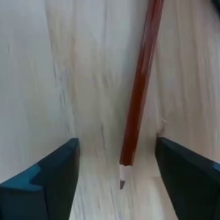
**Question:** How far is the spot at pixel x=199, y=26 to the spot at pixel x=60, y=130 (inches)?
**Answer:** 3.7

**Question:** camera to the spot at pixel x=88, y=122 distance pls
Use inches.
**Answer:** 4.4

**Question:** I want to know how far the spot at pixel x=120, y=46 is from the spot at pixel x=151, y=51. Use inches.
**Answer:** 0.7

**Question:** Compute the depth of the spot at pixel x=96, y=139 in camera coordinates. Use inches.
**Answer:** 4.4

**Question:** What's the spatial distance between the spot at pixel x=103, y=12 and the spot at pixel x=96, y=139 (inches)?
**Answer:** 2.7

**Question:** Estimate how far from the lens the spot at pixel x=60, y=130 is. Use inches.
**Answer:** 4.4

